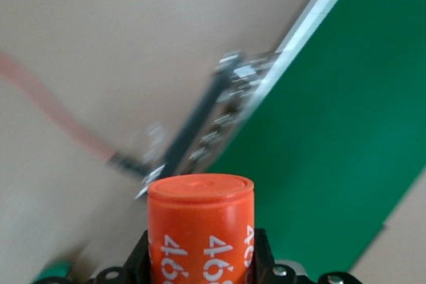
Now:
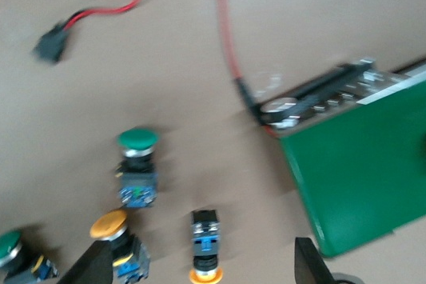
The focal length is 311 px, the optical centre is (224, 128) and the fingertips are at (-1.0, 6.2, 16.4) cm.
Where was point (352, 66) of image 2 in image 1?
[219, 72]
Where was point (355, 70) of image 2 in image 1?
[224, 75]
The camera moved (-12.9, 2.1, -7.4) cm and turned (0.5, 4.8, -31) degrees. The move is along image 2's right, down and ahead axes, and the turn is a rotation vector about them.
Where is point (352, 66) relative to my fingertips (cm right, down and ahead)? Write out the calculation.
In image 1: (219, 72)
Lens distortion: small
Corrected for the turn = (219, 72) rotated by (-0.5, -4.8, 31) degrees = (223, 73)
Parallax in x = 223 − 352 = -129 px
Pixels from centre = 223 − 224 = -1 px
Depth = (focal length × move right − pixels from centre × move ahead) ÷ parallax = (311 × (-12.9) − (-1) × (-7.4)) ÷ (-129) = (-4011.9 − 7.4) ÷ (-129) = -4019.3 ÷ (-129) = 31.2 cm
Right of the camera = (x − centre x) × depth ÷ focal length = (352 − 224) × 31.2 ÷ 311 = 12.8 cm
Down from the camera = (y − centre y) × depth ÷ focal length = (66 − 128) × 31.2 ÷ 311 = -6.2 cm
Offset = (right, down, depth) − fingertips = (12.8, -6.2, 31.2) − (-1.0, 6.2, 16.4) = (13.8, -12.4, 14.8) cm
Is that point where the fingertips would close? no
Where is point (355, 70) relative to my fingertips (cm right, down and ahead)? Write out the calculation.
In image 1: (224, 75)
Lens distortion: small
Corrected for the turn = (224, 75) rotated by (-0.5, -4.8, 31) degrees = (226, 78)
Parallax in x = 226 − 355 = -129 px
Pixels from centre = 226 − 224 = 2 px
Depth = (focal length × move right − pixels from centre × move ahead) ÷ parallax = (311 × (-12.9) − 2 × (-7.4)) ÷ (-129) = (-4011.9 − (-14.8)) ÷ (-129) = -3997.1 ÷ (-129) = 31.0 cm
Right of the camera = (x − centre x) × depth ÷ focal length = (355 − 224) × 31.0 ÷ 311 = 13.1 cm
Down from the camera = (y − centre y) × depth ÷ focal length = (70 − 128) × 31.0 ÷ 311 = -5.8 cm
Offset = (right, down, depth) − fingertips = (13.1, -5.8, 31.0) − (-1.0, 6.2, 16.4) = (14.1, -12.0, 14.6) cm
Is that point where the fingertips would close? no
